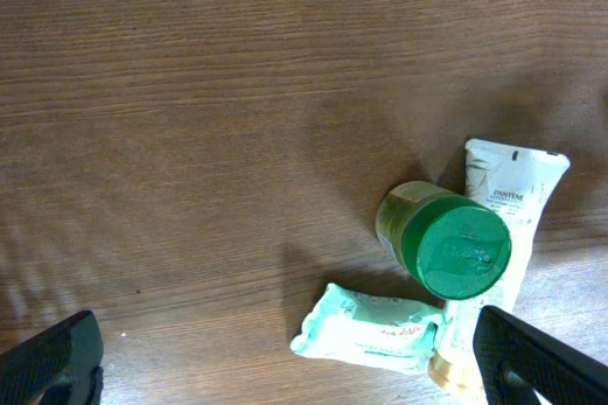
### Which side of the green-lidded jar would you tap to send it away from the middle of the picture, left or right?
left

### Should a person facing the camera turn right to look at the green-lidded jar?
no

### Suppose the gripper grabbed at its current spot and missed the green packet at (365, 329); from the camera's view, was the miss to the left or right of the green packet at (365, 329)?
left

